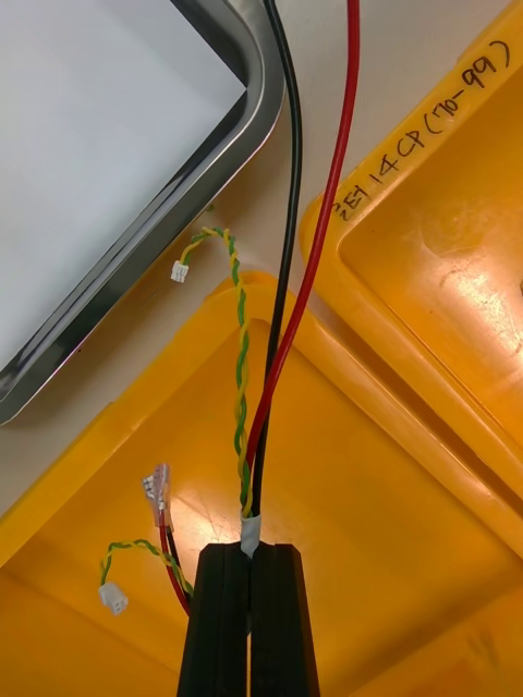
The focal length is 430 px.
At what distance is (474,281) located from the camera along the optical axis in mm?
238

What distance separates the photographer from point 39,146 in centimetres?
20.7

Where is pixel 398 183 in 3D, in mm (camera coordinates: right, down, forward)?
(54, -61, 157)

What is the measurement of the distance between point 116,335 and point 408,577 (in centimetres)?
27.1

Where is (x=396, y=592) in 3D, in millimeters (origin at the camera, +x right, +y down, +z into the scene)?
(108, 184, 320)

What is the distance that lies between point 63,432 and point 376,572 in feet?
0.788

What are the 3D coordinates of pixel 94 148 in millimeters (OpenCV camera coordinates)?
(-77, -97, 208)

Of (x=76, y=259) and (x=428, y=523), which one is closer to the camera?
(x=76, y=259)

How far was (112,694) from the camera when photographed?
0.305 m

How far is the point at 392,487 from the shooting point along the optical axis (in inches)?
11.20

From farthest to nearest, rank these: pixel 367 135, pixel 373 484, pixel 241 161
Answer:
pixel 373 484, pixel 367 135, pixel 241 161

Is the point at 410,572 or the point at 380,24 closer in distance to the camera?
the point at 380,24

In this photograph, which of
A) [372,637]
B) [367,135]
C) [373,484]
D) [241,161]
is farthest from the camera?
[372,637]

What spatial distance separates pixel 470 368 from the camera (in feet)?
0.842

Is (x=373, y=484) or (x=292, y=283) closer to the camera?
(x=292, y=283)

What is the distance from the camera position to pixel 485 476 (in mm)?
211

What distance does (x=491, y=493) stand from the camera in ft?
0.687

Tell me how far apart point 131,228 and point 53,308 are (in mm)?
64

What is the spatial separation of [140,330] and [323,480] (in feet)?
0.496

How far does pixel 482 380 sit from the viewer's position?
259mm

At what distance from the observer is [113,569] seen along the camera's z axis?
30.4 cm

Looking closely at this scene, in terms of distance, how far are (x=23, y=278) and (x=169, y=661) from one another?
0.314 metres

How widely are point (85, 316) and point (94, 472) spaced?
0.075 metres
